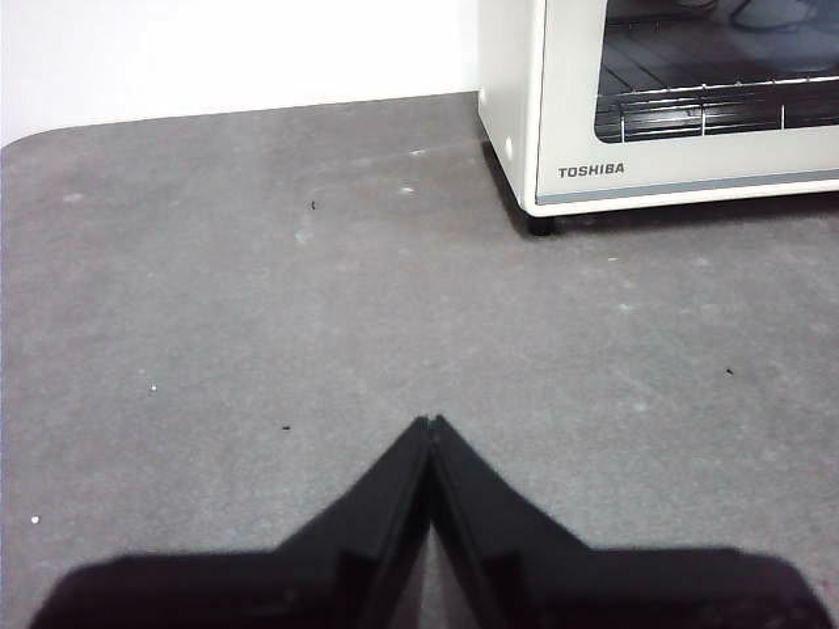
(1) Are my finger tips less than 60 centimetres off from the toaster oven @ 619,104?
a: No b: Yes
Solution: b
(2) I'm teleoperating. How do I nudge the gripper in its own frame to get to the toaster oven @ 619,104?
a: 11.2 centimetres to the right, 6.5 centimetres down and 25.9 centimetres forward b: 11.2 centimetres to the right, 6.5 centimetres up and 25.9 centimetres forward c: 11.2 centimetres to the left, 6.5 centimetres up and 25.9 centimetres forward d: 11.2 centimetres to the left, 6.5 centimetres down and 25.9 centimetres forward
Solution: b
